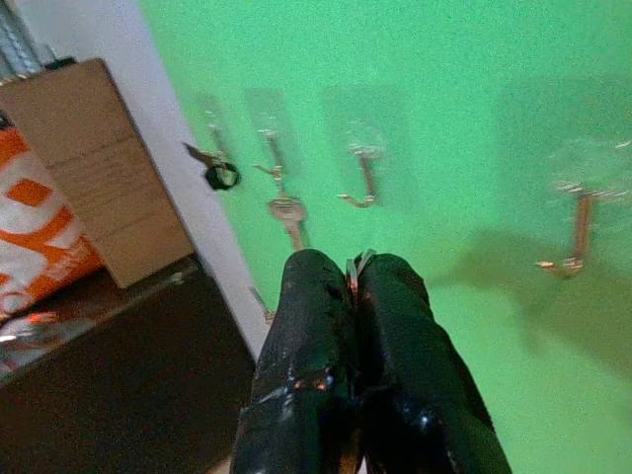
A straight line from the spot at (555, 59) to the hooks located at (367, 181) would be 9.3 centimeters long.
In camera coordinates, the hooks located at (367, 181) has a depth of 17.6 centimeters.
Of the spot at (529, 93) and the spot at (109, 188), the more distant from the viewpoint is the spot at (109, 188).
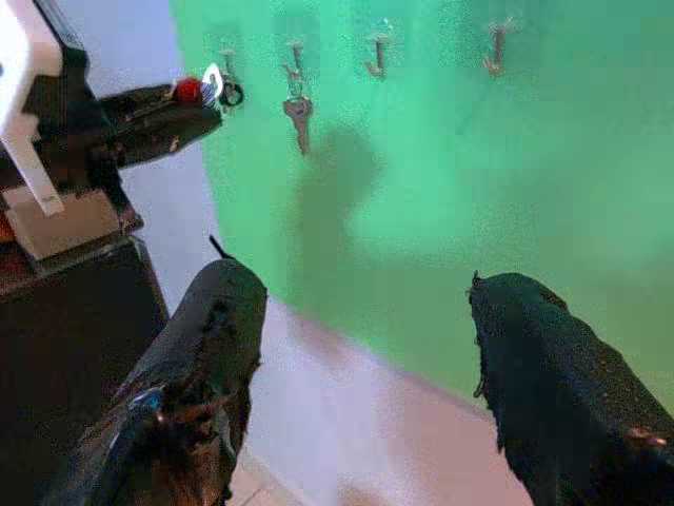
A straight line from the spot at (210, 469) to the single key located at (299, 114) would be 32.9 centimeters long.
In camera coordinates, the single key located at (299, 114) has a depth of 36.0 centimeters.
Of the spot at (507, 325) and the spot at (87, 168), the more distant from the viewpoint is the spot at (87, 168).
